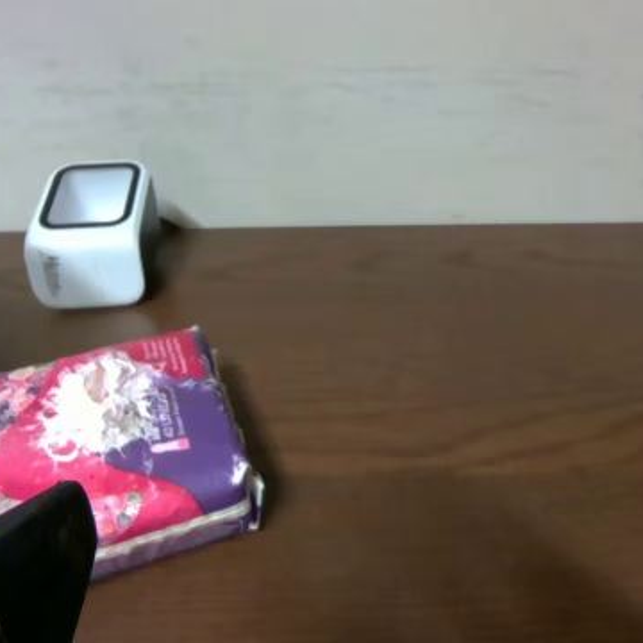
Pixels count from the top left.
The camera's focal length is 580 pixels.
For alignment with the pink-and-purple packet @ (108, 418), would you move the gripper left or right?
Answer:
Left
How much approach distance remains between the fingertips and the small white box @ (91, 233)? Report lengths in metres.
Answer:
About 0.362 metres
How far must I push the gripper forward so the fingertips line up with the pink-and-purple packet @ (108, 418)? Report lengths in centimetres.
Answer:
About 15.2 centimetres
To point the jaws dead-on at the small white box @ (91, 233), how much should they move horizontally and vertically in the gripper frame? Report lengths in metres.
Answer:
0.222 metres to the left, 0.054 metres down
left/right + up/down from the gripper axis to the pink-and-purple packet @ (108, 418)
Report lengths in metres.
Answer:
0.125 metres to the left, 0.082 metres down
